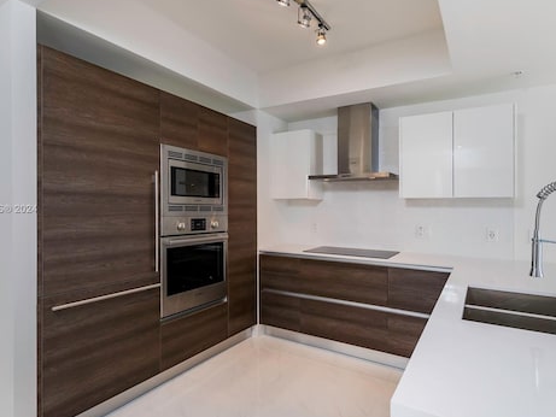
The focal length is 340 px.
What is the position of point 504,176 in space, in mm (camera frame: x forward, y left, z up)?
(2641, -1700, 239)

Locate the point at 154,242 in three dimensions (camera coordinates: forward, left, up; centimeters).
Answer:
(232, 84, -23)

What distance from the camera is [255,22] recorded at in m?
2.49

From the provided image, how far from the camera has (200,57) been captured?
275cm

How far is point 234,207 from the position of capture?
3129mm

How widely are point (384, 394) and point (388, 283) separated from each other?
2.59 ft

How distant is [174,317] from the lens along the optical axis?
8.20 feet

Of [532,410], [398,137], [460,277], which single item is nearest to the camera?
[532,410]

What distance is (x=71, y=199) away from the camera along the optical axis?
1.87 meters

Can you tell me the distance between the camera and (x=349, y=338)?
115 inches

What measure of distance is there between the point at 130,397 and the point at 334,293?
5.63 ft

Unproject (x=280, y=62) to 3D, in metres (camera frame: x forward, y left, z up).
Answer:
(3.16, -0.02, 1.34)

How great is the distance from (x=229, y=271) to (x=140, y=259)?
98cm

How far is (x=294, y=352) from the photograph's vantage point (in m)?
3.07

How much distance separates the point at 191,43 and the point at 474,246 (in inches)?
113

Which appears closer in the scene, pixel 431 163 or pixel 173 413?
pixel 173 413

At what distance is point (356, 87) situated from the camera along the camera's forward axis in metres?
2.90

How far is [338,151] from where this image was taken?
3.36 m

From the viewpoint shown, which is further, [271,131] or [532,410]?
[271,131]

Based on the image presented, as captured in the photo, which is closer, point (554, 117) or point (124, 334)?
point (124, 334)

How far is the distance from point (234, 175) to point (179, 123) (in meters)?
0.76

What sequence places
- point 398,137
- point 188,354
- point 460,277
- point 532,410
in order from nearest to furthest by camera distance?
point 532,410
point 460,277
point 188,354
point 398,137

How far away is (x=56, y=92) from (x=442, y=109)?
3002 millimetres
